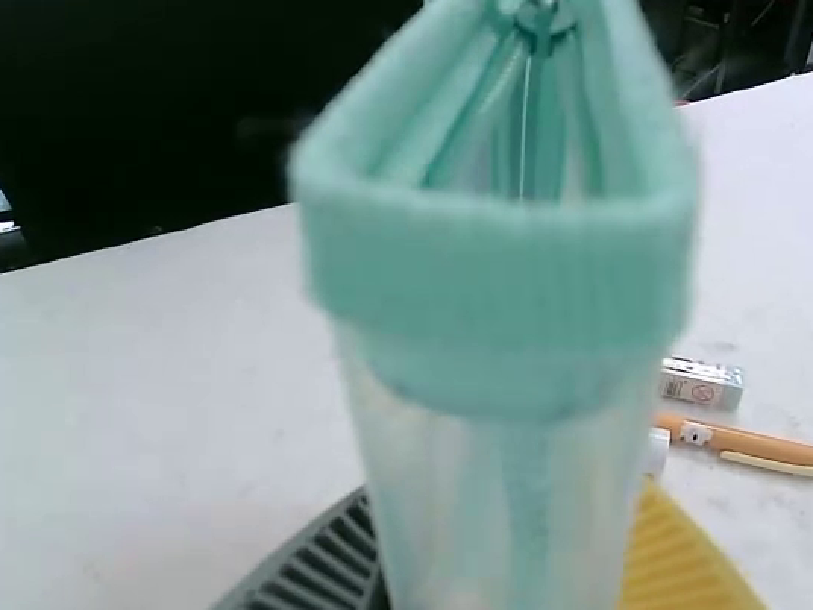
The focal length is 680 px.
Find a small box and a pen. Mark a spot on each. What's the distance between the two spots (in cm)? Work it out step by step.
Small box: at (699, 384), depth ~ 32.3 cm
Pen: at (759, 446), depth ~ 29.9 cm
Offset in the image plane ~ 3.1 cm
Depth offset = 32.3 - 29.9 = 2.4 cm
Distance = sqrt(offset in the image plane**2 + depth offset**2) = sqrt(3.1**2 + 2.4**2) = 3.9 cm
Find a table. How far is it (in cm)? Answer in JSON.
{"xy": [143, 387], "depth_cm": 33.9}
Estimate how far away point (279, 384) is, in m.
0.338
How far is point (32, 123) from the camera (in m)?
0.515
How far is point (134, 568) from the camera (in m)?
0.263
